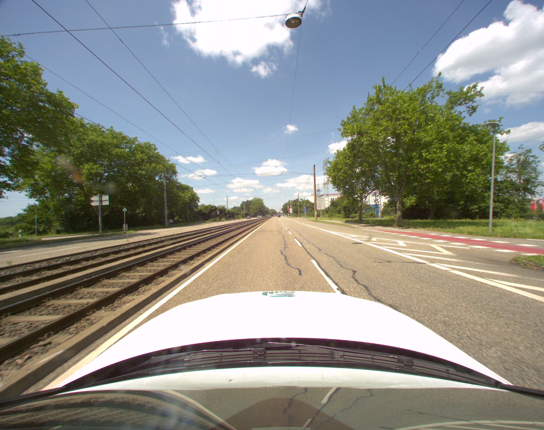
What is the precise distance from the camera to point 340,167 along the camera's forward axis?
2373 cm

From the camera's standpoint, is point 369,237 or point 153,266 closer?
point 153,266

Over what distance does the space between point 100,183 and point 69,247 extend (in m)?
27.3

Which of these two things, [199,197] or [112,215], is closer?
[112,215]

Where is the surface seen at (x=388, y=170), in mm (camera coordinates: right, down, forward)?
(14202, -5394, 25744)

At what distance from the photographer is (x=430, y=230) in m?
15.7

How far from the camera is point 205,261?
6440 mm

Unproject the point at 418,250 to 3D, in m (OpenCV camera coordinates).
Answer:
(5.73, 1.44, 8.17)

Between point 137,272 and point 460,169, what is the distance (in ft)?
71.8

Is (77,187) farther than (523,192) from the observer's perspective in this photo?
Yes

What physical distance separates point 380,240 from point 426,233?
5956mm

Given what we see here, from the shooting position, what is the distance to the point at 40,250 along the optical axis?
12.1m

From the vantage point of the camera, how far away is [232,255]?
7.68 metres

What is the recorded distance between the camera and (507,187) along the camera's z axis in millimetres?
31126

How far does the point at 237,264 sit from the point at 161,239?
11176 mm

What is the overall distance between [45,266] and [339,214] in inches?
2321

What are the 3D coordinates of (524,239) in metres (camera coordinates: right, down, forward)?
(12.43, 1.25, 10.17)

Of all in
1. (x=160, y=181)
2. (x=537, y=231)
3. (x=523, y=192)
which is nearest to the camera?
(x=537, y=231)

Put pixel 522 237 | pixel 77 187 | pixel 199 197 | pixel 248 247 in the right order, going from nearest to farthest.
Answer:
1. pixel 248 247
2. pixel 522 237
3. pixel 77 187
4. pixel 199 197

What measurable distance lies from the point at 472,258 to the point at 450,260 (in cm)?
99

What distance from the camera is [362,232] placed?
53.9 ft

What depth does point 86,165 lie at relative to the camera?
3150 centimetres

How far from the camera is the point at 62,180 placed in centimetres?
2777
